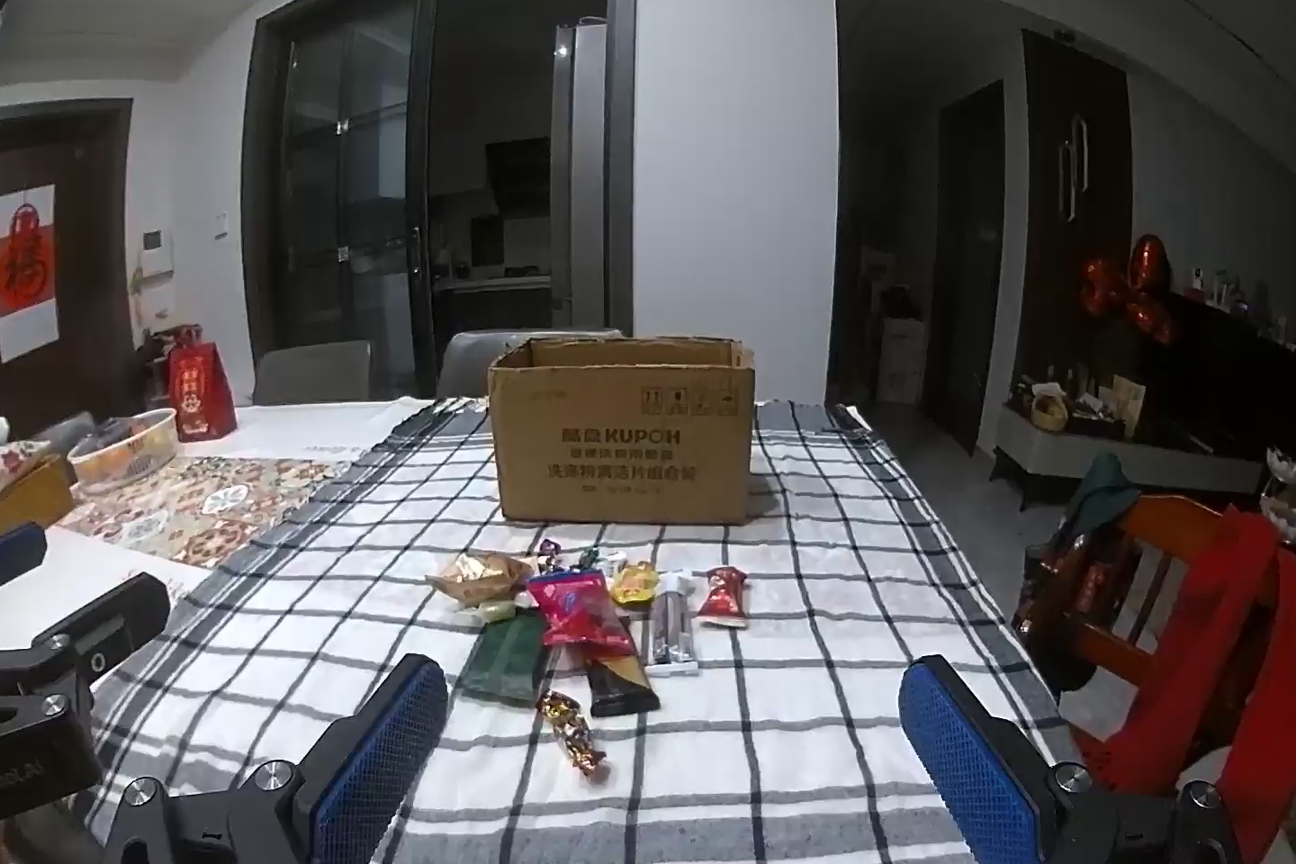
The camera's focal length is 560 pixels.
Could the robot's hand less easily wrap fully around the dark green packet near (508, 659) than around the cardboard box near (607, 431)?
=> no
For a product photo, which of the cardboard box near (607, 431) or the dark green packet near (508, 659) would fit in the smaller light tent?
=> the dark green packet
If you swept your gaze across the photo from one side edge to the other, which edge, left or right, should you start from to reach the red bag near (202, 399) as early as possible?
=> left
